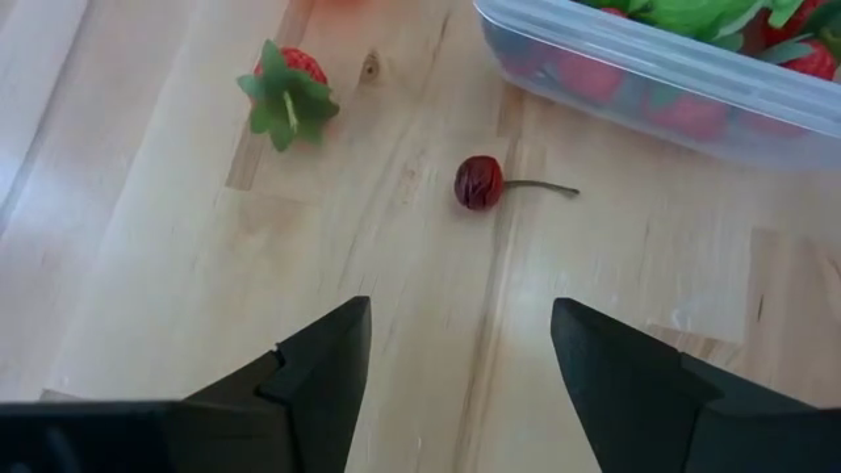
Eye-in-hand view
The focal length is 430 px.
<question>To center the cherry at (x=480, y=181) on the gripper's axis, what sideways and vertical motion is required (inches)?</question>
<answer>right by 0.4 inches, up by 0.8 inches</answer>
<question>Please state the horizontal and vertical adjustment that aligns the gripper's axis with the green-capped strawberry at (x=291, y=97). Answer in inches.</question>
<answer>left by 2.4 inches, up by 2.0 inches</answer>
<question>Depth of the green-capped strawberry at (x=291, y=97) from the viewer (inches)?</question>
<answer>6.4 inches</answer>
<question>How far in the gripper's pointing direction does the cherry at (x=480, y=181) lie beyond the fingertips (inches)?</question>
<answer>2.5 inches</answer>
